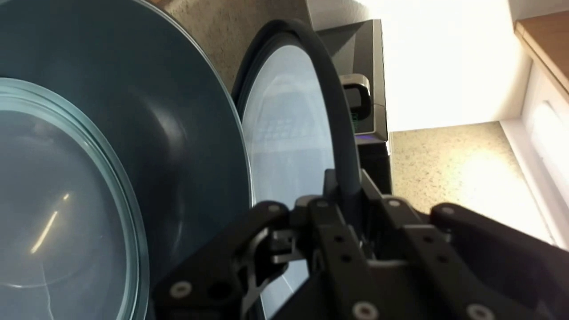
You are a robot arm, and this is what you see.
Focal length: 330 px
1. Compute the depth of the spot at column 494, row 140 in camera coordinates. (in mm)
898 mm
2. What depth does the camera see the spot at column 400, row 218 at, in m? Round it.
0.12 m
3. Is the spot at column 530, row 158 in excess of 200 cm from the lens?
no
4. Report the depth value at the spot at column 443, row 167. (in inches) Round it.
35 in
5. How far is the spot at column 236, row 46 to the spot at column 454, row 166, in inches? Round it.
25 in
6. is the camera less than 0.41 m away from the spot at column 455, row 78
no
